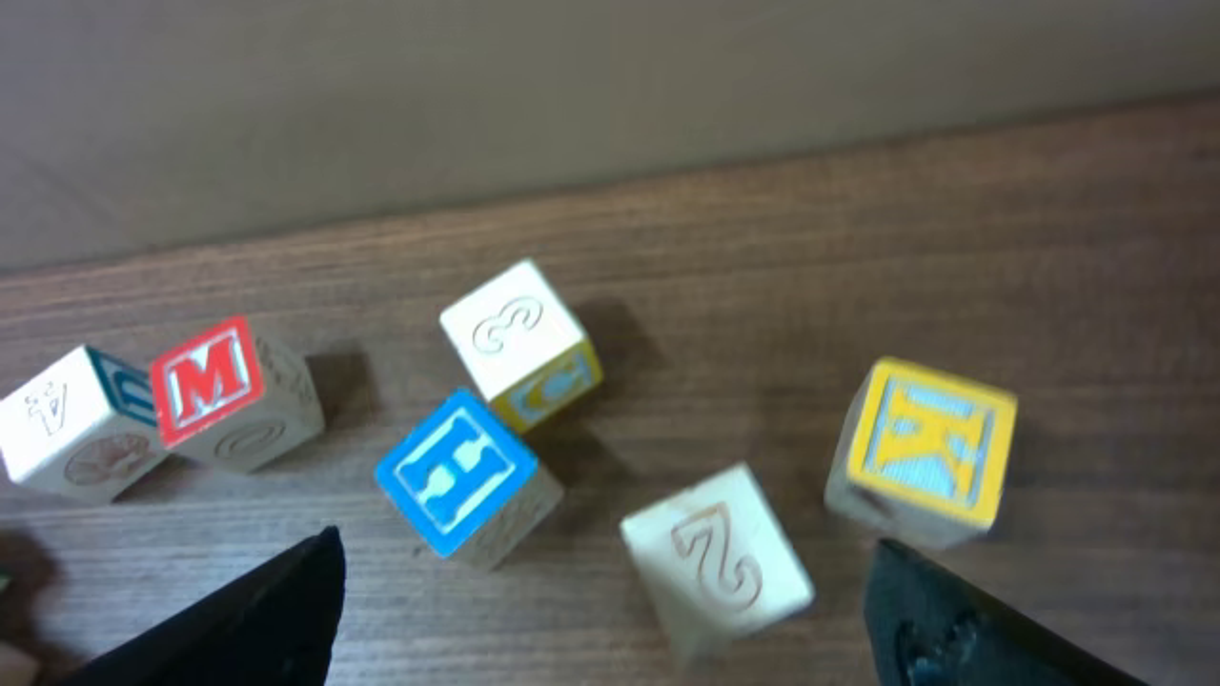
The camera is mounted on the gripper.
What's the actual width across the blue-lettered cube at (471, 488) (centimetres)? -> I'd put it at 3.9 centimetres.
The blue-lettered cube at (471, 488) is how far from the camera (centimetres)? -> I'd estimate 14.4 centimetres.
